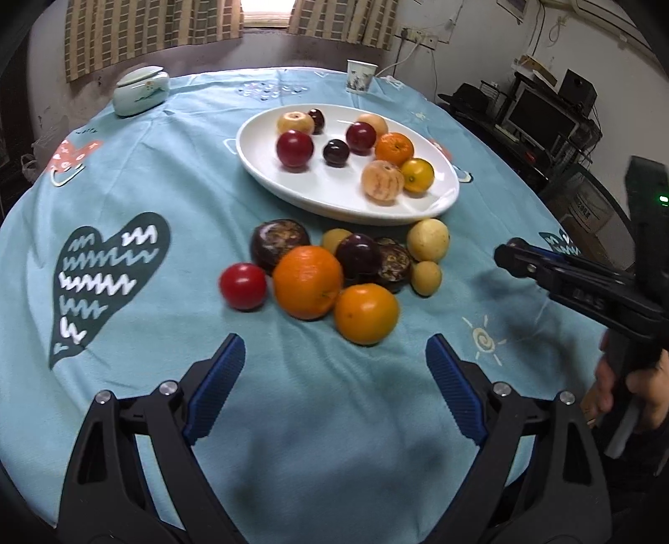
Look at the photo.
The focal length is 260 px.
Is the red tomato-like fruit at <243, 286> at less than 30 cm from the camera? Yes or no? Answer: Yes
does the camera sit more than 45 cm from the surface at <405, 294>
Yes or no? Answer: No
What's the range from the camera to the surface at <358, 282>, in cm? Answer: 17.4
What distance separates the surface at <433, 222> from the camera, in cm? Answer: 19.9
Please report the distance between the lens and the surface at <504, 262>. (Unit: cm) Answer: 17.4
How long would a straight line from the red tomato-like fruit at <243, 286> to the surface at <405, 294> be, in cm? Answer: 11.9
